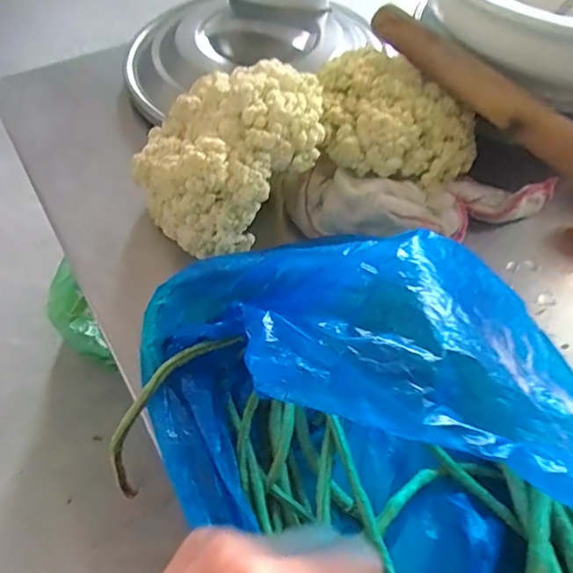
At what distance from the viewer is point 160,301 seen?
31.6 cm

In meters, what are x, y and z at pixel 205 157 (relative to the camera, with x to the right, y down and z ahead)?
(-0.053, -0.084, 0.340)

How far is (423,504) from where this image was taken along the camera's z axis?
10.60 inches

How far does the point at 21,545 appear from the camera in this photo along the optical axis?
0.993 meters

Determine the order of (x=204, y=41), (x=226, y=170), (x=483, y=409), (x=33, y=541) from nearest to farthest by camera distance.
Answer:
(x=483, y=409) < (x=226, y=170) < (x=204, y=41) < (x=33, y=541)

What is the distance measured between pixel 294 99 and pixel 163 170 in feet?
0.339

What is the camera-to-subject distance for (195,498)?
0.894 feet

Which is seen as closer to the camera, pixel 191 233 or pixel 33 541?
pixel 191 233

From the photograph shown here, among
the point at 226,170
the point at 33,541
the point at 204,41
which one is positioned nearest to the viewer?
the point at 226,170

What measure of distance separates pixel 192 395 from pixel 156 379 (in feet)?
0.076

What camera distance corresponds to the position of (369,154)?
37.8 centimetres

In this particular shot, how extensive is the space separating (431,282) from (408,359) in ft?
0.128

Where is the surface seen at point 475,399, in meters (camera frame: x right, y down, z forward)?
(0.074, 0.044, 0.205)

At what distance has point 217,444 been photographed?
278mm

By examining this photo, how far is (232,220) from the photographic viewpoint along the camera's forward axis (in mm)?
355

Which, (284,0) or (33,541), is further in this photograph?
(33,541)

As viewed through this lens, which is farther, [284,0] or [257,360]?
[284,0]

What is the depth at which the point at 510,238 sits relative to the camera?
41.4 centimetres

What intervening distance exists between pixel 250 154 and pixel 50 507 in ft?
3.102

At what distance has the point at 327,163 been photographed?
1.300 ft

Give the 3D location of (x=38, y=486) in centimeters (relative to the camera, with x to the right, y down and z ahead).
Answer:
(-48.5, 39.1, 102.0)

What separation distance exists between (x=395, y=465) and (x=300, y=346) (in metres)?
0.124

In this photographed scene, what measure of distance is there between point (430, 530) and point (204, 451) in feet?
0.397
